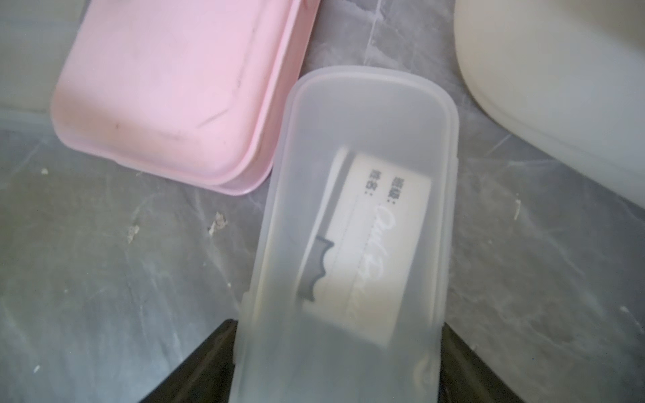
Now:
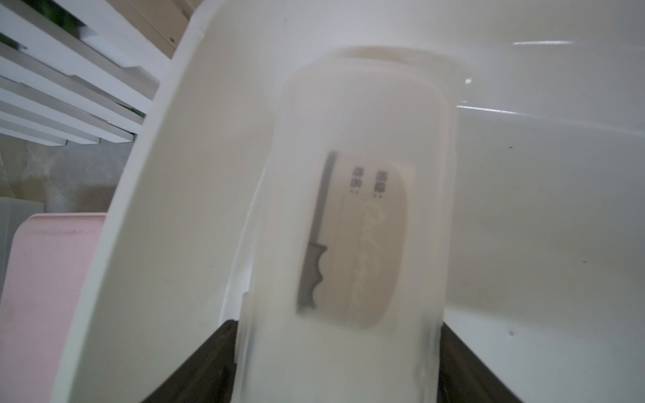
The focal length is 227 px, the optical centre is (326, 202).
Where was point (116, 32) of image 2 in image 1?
out of view
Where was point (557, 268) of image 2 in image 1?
out of view
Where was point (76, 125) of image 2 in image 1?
out of view
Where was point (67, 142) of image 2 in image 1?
out of view
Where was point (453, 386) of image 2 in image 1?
on the gripper
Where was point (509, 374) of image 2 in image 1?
out of view
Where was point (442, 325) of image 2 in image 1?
on the gripper
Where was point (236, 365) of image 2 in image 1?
on the gripper
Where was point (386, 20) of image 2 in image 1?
out of view
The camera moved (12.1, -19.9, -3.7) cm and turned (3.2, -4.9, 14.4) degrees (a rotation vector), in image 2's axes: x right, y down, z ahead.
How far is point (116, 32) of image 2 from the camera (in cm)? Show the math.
Same point in image 1: out of view, so can't triangulate
Depth by eye ~ 8.8 cm
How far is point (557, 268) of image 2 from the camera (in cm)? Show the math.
Same point in image 1: out of view, so can't triangulate
Depth by eye ~ 12.6 cm
